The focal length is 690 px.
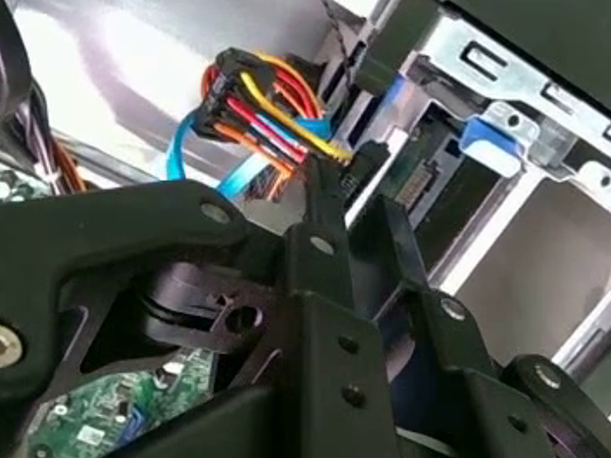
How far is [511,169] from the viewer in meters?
0.188

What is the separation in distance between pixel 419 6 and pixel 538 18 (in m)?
0.028

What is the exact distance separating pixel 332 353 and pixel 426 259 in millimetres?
122

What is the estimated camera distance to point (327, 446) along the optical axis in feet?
0.240

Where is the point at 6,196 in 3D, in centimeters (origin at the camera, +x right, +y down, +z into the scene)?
(-13.7, -1.5, 31.3)

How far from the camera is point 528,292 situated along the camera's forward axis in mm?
269

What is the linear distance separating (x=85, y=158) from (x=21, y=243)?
10.34 inches

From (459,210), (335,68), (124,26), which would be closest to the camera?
(459,210)

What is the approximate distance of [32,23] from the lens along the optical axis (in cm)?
30.6

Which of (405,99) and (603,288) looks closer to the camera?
(405,99)

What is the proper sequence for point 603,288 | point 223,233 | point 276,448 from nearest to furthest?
1. point 276,448
2. point 223,233
3. point 603,288

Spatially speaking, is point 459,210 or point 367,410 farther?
point 459,210

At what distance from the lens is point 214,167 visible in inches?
13.29

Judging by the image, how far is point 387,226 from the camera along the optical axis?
157mm

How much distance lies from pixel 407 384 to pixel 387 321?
0.018m

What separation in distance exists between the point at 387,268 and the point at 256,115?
0.059 metres

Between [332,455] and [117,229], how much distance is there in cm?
4.4

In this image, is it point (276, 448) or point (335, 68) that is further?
point (335, 68)

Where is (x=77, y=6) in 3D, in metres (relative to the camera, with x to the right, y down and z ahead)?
(-0.101, -0.099, 0.306)

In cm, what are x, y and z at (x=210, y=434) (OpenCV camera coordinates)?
(-1.1, 2.4, 7.8)

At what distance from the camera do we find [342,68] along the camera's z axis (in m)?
0.275

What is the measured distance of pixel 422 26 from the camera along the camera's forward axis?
0.161m

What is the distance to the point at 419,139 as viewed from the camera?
0.673 ft
